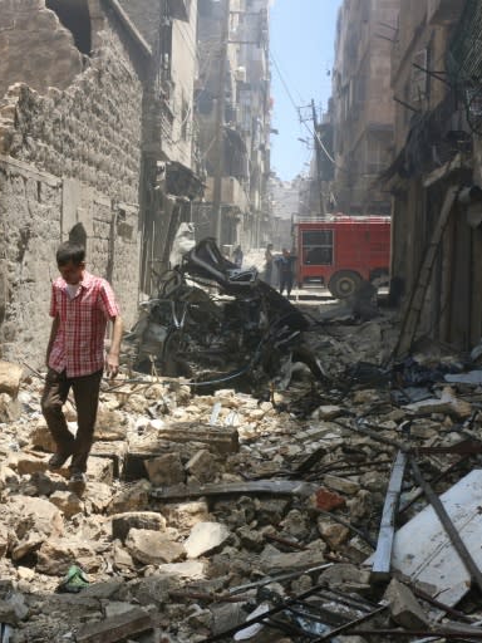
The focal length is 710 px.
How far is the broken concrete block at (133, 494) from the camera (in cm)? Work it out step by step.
Opposite edges: (111, 500), (150, 500)
True size: about 25.3 cm
Size in pixels = 150 - 111 = 39 px
Distance from the camera = focal length * true size / size in pixels = 710 * 25.3 / 39 = 460.6 cm
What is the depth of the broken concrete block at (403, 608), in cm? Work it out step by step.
Opposite edges: (392, 579), (425, 630)
True size: about 25.1 cm
Size in pixels = sqrt((425 - 392)^2 + (630 - 579)^2) = 61 px
Distance from the camera = focal length * true size / size in pixels = 710 * 25.1 / 61 = 292.1 cm
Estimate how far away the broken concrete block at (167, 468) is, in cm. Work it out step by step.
Opposite edges: (147, 475), (183, 465)
True size: about 26.6 cm
Size in pixels = sqrt((183 - 147)^2 + (475 - 465)^2) = 37 px
Distance from the camera = focal length * true size / size in pixels = 710 * 26.6 / 37 = 510.4 cm
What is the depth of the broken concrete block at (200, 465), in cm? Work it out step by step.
Opposite edges: (184, 465), (219, 465)
True size: about 25.0 cm
Size in pixels = 219 - 184 = 35 px
Distance from the camera = focal length * true size / size in pixels = 710 * 25.0 / 35 = 507.1 cm
